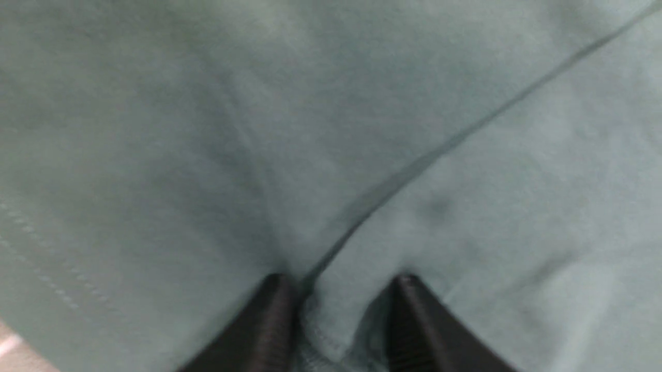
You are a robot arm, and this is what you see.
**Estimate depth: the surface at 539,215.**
about 11.0 cm

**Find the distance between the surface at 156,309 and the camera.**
about 11.9 cm

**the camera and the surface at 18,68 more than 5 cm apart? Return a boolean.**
true

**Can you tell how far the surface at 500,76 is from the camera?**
about 10.2 cm

